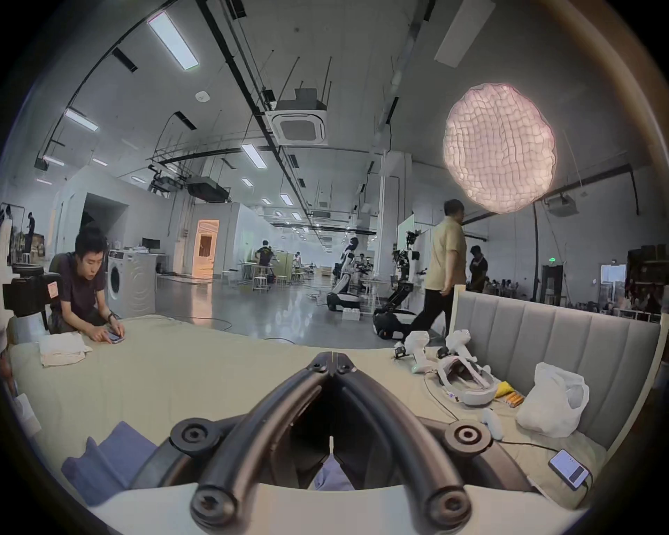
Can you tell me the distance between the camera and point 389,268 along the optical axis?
585.9cm

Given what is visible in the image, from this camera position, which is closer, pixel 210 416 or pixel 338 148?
pixel 210 416

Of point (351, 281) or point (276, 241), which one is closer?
point (351, 281)

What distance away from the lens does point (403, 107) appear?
12.163ft

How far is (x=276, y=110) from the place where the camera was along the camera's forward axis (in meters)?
2.434

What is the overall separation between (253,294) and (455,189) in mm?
8097

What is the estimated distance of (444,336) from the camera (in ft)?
7.825

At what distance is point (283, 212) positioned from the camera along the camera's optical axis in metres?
7.665

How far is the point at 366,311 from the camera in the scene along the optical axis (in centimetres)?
402.3

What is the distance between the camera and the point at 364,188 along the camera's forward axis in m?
7.077

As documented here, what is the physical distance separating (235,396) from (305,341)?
1864 millimetres

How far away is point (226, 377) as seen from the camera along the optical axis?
56.5 cm

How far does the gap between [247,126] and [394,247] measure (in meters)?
5.869

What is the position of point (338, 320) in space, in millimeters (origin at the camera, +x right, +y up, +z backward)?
(65, -925, -3372)

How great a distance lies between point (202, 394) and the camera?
0.434 metres

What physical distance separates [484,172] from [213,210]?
26.180 ft

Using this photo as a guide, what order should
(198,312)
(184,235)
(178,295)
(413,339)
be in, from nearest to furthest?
(413,339) → (198,312) → (178,295) → (184,235)

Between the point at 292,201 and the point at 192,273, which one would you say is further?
the point at 292,201

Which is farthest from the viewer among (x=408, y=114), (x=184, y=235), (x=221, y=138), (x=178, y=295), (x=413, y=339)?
(x=184, y=235)

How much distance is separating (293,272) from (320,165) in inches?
162.01

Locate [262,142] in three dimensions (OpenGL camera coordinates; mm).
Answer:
(-2017, 3518, -4604)

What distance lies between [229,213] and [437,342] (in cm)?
735.7

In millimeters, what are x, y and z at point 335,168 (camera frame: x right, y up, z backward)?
(36, 3762, -6907)
